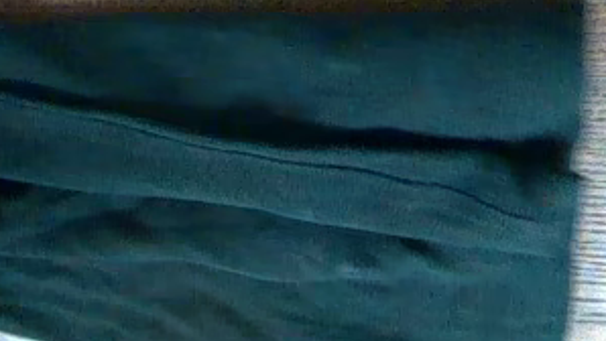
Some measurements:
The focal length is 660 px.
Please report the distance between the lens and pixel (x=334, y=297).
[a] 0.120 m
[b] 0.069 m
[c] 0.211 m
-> [c] 0.211 m
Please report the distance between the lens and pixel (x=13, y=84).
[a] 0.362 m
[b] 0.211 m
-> [b] 0.211 m
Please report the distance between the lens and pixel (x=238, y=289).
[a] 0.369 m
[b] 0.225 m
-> [b] 0.225 m
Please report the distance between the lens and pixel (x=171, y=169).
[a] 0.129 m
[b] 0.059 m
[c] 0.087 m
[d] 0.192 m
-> [d] 0.192 m
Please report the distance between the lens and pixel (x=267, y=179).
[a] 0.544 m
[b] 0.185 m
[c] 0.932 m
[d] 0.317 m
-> [b] 0.185 m
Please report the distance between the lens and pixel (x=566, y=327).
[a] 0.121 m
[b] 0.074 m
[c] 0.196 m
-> [c] 0.196 m
